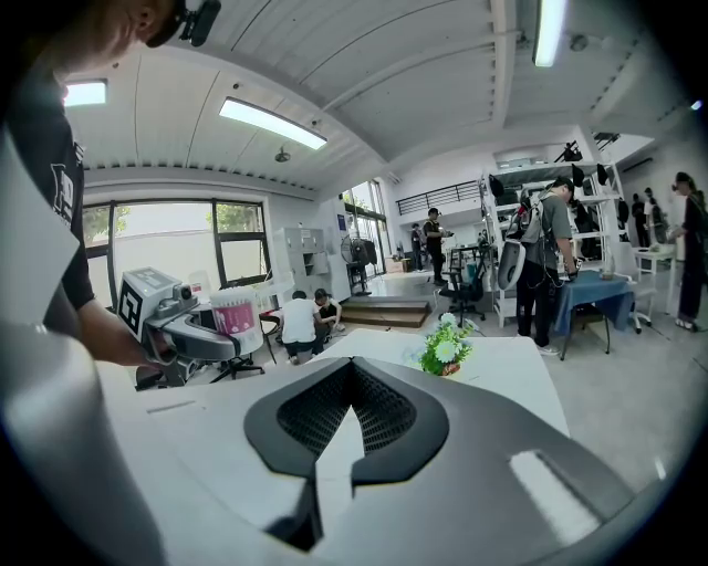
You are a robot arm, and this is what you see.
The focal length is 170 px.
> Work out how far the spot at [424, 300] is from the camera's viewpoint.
275.5 centimetres from the camera.
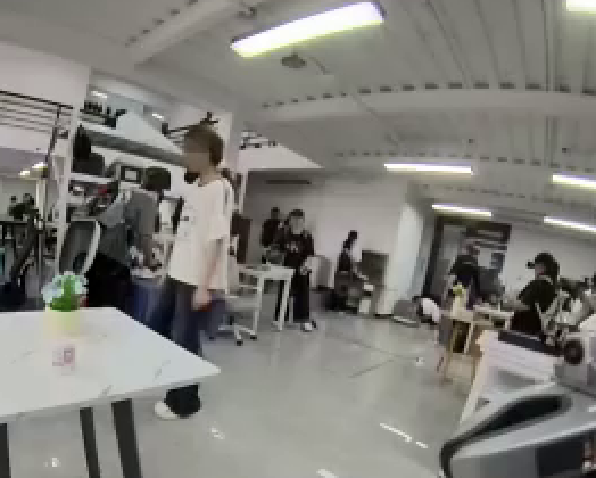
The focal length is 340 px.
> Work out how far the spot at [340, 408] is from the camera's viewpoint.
229.2 centimetres from the camera.
